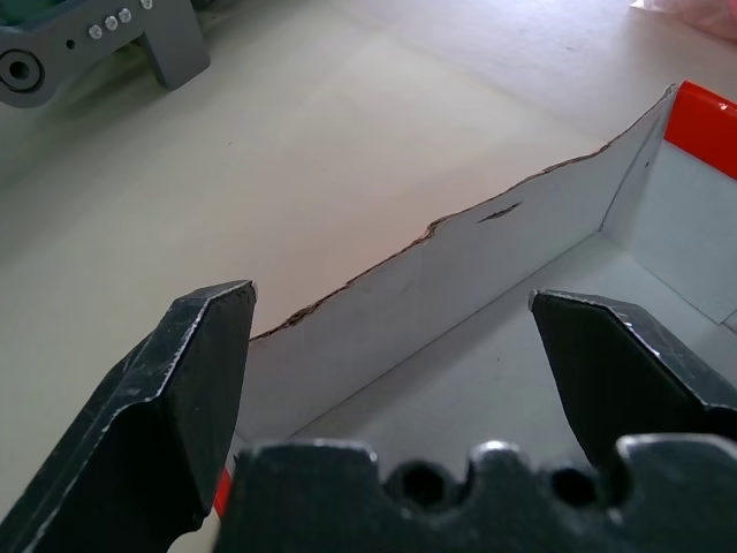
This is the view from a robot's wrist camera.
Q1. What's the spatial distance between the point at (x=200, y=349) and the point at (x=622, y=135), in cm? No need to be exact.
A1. 15

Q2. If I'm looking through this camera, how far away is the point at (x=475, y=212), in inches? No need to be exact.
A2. 5

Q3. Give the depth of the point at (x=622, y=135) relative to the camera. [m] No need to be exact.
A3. 0.15

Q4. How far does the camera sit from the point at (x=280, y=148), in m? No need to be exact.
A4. 0.24

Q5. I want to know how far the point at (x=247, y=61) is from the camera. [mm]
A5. 287

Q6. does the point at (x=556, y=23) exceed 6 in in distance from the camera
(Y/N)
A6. Y

